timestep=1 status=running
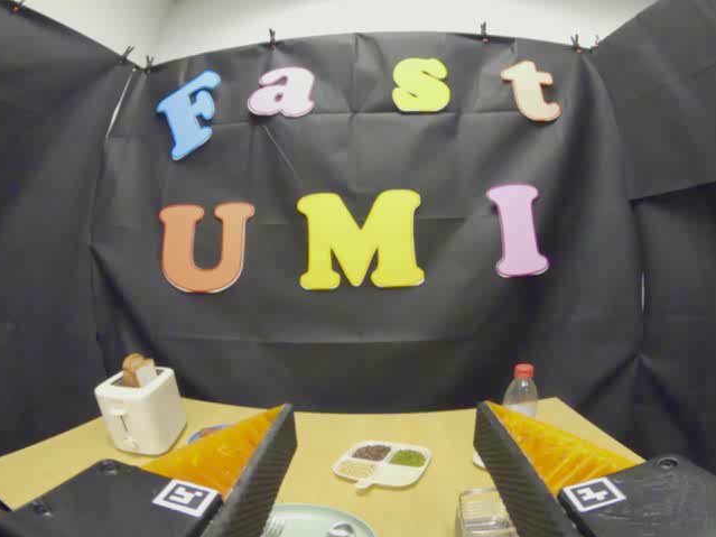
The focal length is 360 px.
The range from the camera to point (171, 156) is 101.8 cm.
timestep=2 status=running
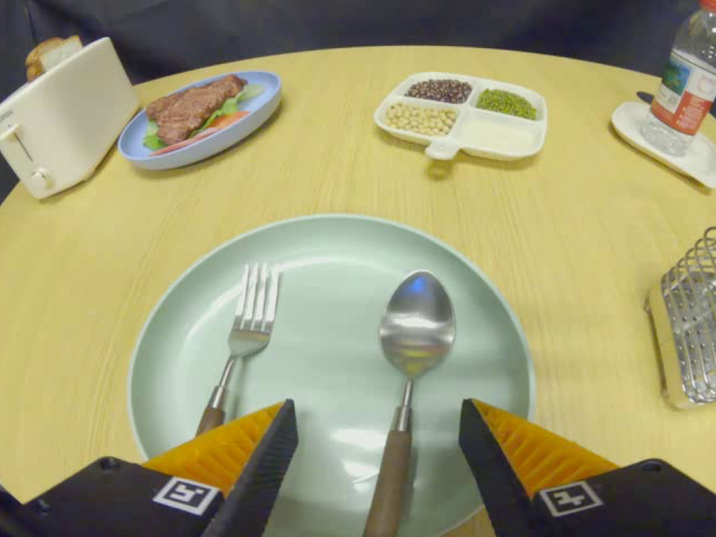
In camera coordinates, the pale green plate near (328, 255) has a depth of 21.9 cm.
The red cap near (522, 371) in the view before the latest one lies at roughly 51.5 cm from the camera.
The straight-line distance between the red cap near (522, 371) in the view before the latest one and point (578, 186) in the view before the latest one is 77.9 cm.
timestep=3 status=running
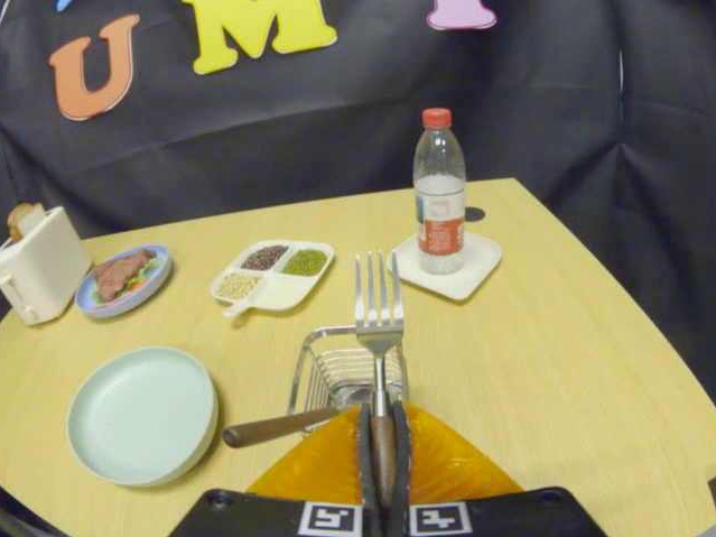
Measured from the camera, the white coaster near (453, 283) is 42.5 cm away.
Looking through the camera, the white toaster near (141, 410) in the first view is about 50.2 cm away.
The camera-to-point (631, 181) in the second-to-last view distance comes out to 24.6 cm.
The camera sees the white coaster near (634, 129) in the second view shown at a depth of 27.8 cm.
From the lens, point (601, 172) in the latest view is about 75.7 cm away.
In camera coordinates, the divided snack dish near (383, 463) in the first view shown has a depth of 56.0 cm.
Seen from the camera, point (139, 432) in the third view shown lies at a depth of 28.7 cm.
